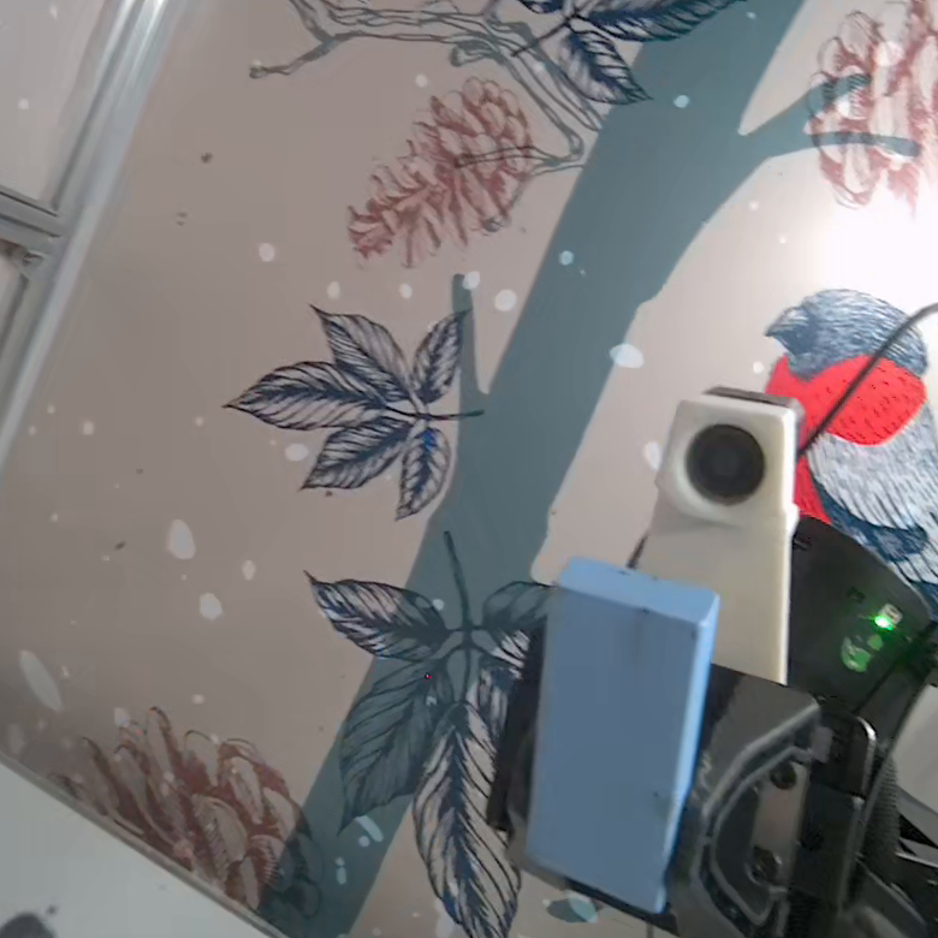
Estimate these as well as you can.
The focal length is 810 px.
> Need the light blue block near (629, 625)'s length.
0.062 m or so.
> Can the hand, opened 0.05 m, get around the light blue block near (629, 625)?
yes
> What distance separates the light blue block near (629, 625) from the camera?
Looks like 0.146 m.
